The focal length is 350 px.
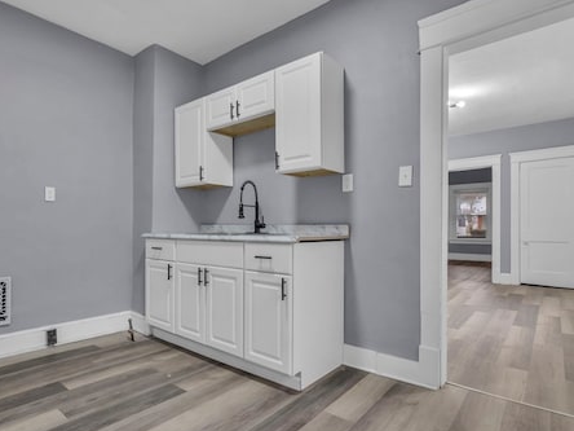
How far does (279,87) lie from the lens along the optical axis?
7.94 ft

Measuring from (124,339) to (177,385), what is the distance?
1086 mm

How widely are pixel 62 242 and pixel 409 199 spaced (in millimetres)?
2657

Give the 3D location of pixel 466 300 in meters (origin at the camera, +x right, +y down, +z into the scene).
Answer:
(2.24, 1.08, 4.52)

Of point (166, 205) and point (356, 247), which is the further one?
point (166, 205)

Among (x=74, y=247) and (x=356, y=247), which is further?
(x=74, y=247)

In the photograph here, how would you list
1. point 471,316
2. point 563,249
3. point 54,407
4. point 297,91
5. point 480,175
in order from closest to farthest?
point 54,407, point 297,91, point 471,316, point 563,249, point 480,175

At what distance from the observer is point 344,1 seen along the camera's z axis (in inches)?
98.0

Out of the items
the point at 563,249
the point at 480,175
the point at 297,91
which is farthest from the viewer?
the point at 480,175

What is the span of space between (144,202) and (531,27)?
298 cm

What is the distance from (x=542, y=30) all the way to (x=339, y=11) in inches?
77.2

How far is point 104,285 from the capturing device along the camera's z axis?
2.95 metres

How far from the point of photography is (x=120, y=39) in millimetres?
2993

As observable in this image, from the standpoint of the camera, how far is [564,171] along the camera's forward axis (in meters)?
5.53

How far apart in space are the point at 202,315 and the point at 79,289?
1224 mm

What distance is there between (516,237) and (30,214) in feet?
21.7

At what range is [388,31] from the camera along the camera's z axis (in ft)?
7.52

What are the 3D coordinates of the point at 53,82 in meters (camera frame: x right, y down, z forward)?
(-1.90, -1.08, 2.71)

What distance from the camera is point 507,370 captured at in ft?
7.61

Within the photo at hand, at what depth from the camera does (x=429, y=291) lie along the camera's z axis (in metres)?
2.07

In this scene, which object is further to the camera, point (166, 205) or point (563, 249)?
point (563, 249)

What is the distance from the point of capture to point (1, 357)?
2.32 metres

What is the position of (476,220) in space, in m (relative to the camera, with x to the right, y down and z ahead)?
(5.24, 0.16, 10.08)
